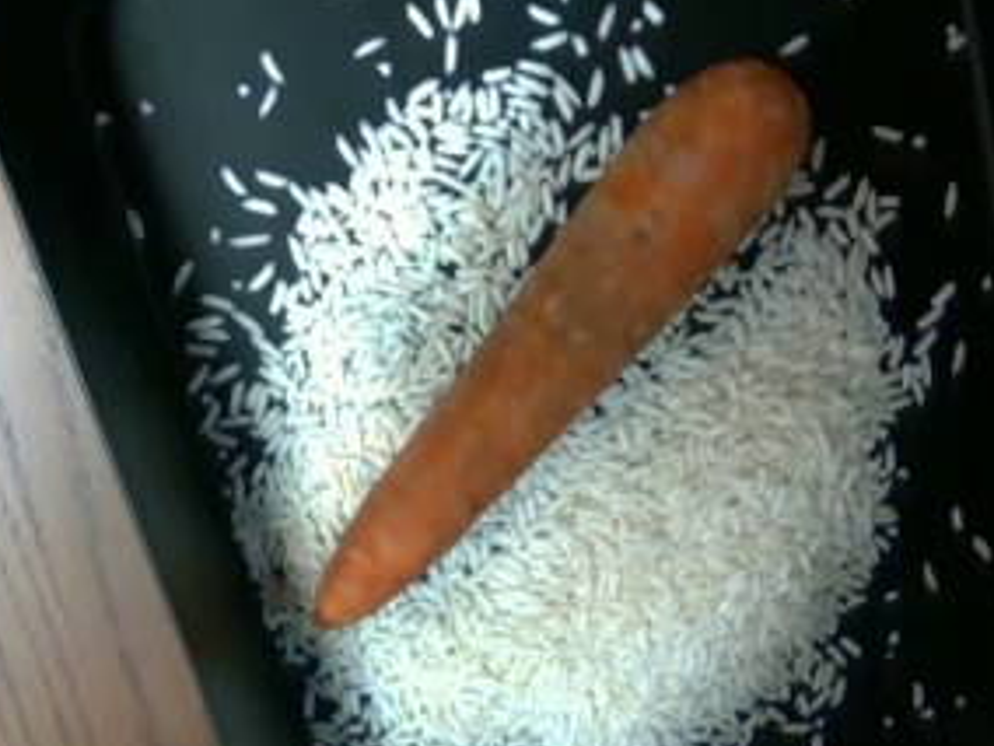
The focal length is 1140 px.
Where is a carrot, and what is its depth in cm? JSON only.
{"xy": [691, 187], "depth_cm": 19.3}
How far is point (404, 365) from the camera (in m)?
0.222
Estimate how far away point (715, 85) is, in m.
0.195
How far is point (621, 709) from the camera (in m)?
0.245
